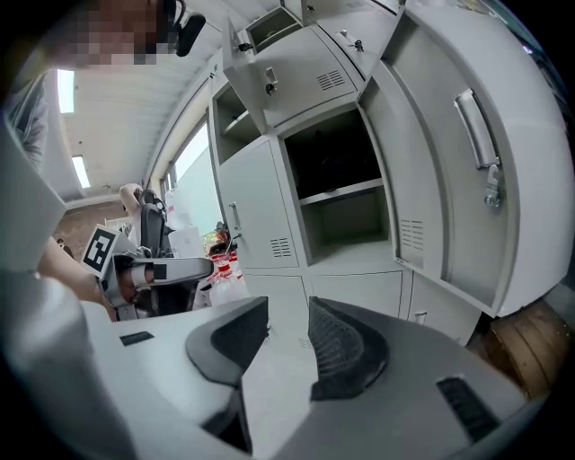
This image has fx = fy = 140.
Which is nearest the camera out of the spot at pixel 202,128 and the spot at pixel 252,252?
The spot at pixel 252,252
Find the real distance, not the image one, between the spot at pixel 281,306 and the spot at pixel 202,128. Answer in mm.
2666 mm
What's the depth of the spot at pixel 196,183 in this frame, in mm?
1930 mm
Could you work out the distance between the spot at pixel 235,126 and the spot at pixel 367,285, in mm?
803 mm
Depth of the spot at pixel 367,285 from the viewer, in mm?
331 mm
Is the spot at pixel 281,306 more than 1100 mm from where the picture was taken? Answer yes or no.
No
